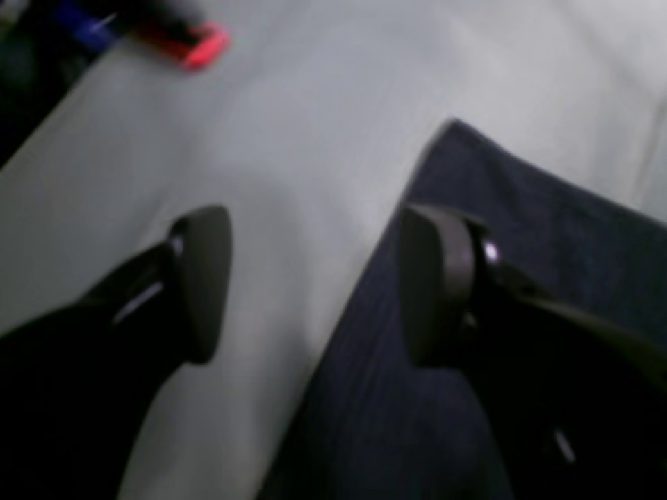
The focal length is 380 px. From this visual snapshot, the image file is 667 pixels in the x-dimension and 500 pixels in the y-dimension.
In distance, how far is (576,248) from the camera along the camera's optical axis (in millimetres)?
219

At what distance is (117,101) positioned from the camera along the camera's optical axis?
248 millimetres

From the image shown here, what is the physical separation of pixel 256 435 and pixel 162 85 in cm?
22.9

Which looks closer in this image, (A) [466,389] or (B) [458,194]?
(A) [466,389]

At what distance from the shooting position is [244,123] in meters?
0.25

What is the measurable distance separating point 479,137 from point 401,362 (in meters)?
0.15

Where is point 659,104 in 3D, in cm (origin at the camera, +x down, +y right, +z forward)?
(-9.8, 21.9, 26.0)

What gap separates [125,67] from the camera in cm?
25.8

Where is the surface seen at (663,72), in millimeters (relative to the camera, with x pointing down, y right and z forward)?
(-124, 230, 270)

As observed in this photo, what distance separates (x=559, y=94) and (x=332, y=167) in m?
0.16

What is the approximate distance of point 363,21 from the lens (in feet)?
0.92

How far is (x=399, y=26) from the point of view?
279mm

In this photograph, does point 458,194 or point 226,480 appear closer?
point 226,480

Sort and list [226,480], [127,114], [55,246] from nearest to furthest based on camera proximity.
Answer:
[226,480] < [55,246] < [127,114]

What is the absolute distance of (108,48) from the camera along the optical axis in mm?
266

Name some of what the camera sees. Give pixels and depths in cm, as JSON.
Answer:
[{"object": "red clamp", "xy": [193, 43], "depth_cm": 25.6}]

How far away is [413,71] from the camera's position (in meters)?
0.27

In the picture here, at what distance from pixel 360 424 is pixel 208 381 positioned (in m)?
0.08
